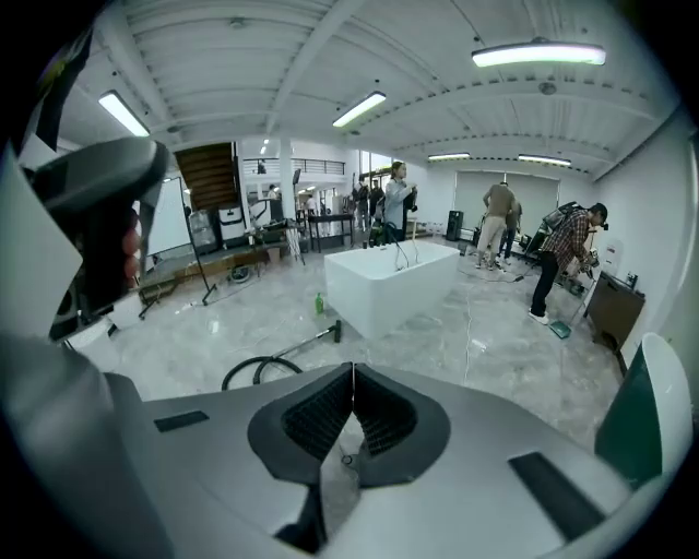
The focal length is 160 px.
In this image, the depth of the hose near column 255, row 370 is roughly one hundred eight centimetres.
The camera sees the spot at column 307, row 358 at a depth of one hundred twenty-two centimetres.
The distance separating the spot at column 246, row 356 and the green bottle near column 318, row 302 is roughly eighty-five centimetres.
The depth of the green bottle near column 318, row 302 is one hundred seventy-one centimetres.
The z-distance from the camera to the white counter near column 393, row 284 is one hundred twenty-two centimetres.
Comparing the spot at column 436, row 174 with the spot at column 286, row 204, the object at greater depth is the spot at column 436, row 174.
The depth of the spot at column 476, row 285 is two hundred twenty-two centimetres.
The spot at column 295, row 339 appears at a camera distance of one hundred forty-one centimetres.
